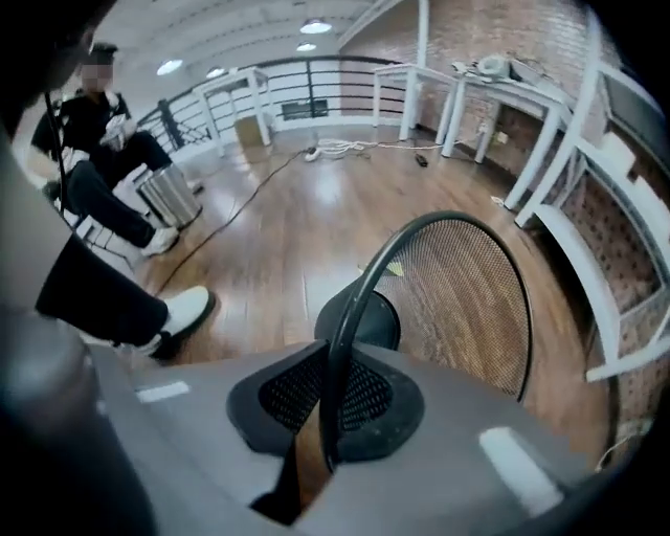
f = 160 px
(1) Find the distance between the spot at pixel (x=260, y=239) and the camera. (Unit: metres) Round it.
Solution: Somewhere near 0.52 m.
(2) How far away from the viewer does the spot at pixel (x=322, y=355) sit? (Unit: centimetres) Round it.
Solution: Its depth is about 10 cm.
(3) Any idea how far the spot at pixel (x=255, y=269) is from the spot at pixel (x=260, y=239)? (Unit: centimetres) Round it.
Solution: approx 13 cm
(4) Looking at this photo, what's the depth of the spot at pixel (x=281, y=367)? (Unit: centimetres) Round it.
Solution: Roughly 7 cm from the viewpoint.
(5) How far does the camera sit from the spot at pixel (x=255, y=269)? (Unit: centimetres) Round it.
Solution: It's roughly 46 cm from the lens.
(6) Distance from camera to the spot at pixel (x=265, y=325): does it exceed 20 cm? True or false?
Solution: true
